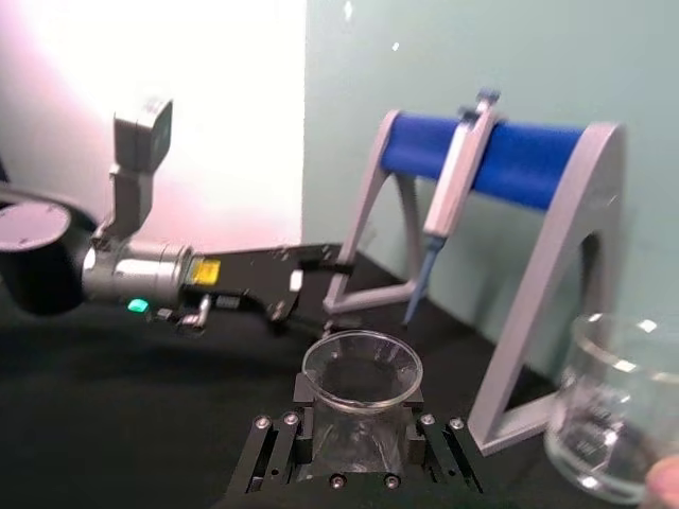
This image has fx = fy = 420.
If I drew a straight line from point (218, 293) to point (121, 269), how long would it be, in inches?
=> roughly 3.0 inches
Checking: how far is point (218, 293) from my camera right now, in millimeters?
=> roughly 339 millimeters
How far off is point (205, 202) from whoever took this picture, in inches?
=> roughly 41.1 inches
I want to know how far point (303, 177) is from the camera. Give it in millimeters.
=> roughly 1097 millimeters
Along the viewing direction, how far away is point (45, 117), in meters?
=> roughly 0.863 meters
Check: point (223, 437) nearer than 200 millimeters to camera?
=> no
